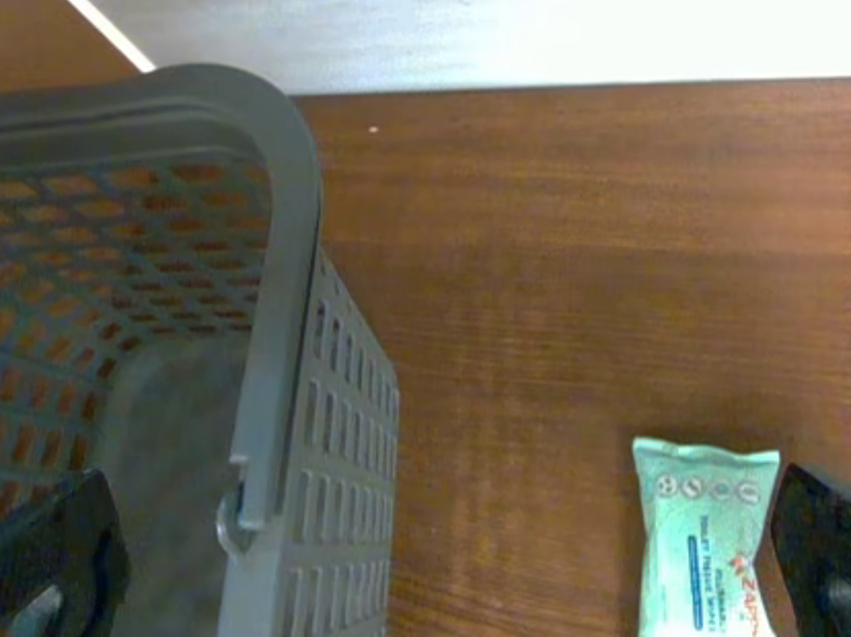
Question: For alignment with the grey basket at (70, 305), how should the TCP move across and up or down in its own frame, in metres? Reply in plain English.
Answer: Shift 0.263 metres to the left and 0.152 metres down.

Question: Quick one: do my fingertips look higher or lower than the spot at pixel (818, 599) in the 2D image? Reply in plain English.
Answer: In the 2D image, the fingertips appear higher than the spot at pixel (818, 599).

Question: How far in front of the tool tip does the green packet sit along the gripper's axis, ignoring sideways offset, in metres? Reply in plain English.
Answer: The green packet: 0.229 metres.

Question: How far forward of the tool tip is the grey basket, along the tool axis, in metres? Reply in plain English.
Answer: 0.329 metres forward.

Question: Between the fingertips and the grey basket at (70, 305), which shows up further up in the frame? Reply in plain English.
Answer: The grey basket at (70, 305) is further up in the frame.

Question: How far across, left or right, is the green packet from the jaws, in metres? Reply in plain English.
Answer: From here, 0.152 metres to the right.

